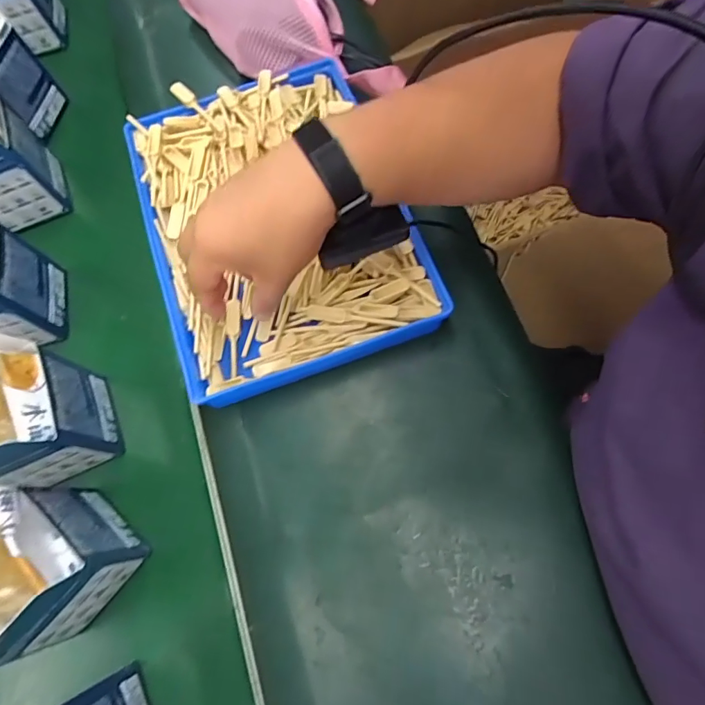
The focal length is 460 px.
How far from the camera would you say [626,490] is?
0.950 feet

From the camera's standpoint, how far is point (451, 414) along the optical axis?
0.40 m

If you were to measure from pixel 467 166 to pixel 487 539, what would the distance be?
11.28 inches

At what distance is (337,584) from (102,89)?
0.63 m

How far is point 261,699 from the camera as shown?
13.32 inches

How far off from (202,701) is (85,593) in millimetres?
132

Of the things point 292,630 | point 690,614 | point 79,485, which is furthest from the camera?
point 79,485

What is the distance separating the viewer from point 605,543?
1.055 ft

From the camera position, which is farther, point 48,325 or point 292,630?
point 48,325

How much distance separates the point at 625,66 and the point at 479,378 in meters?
0.24

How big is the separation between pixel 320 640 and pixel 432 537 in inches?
4.61

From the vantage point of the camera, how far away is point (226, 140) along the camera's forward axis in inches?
17.95

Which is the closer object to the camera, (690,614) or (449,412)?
(690,614)

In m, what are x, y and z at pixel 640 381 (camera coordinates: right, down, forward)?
(0.173, 0.018, 0.275)

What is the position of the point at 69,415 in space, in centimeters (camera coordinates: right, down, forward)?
(-21.7, 4.8, 35.2)

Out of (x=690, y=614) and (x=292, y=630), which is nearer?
(x=690, y=614)

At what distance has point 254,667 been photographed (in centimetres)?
34.8

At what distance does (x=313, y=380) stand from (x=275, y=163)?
0.620 feet

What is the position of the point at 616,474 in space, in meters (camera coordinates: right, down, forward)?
(0.172, 0.079, 0.299)

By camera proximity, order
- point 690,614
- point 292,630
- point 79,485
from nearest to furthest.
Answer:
point 690,614
point 292,630
point 79,485

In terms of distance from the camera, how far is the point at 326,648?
1.159ft

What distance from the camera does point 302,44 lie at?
0.48 m

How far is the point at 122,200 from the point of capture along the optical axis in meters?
0.59
